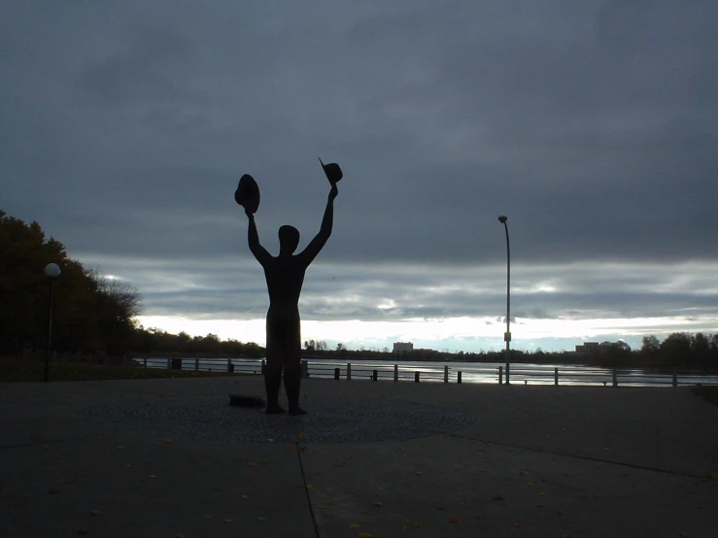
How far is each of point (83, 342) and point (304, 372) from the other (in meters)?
32.6

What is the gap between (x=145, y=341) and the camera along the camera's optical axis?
75.4 m

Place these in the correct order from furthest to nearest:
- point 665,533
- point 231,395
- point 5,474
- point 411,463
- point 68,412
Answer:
point 231,395 > point 68,412 > point 411,463 > point 5,474 > point 665,533

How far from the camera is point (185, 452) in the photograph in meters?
7.98

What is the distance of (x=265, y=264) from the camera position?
477 inches

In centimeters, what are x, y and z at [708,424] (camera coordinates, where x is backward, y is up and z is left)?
(-1207, -298, -669)

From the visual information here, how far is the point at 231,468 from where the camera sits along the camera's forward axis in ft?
23.6

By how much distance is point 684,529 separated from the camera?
221 inches

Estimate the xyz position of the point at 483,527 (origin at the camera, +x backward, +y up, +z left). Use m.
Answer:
(-5.46, -2.24, -1.07)

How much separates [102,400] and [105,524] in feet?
28.8

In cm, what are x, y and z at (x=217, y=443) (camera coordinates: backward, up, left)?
(-862, -238, 194)

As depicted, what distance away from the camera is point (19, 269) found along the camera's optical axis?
40.8 m

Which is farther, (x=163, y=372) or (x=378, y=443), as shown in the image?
(x=163, y=372)

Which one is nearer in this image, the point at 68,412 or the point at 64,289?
the point at 68,412

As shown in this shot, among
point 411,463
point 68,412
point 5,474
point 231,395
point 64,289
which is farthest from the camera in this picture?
point 64,289

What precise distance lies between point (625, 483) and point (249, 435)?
16.8ft

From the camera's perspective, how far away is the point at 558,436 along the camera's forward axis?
1022 cm

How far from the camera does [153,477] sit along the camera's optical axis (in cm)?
667

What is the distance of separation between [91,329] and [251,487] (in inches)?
1977

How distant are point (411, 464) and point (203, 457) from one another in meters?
2.55

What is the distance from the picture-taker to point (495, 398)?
52.9 feet

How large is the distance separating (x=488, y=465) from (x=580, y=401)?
8953 millimetres

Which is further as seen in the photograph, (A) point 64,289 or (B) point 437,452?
(A) point 64,289
